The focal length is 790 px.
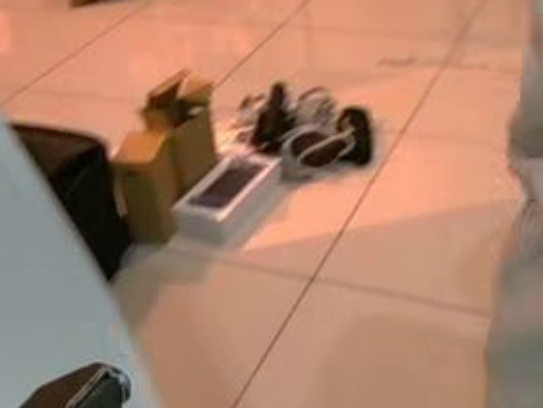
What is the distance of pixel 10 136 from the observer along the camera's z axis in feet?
1.986

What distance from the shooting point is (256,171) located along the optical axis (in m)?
1.422

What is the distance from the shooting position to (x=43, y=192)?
60.9 cm

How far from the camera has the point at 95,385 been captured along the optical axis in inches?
3.90
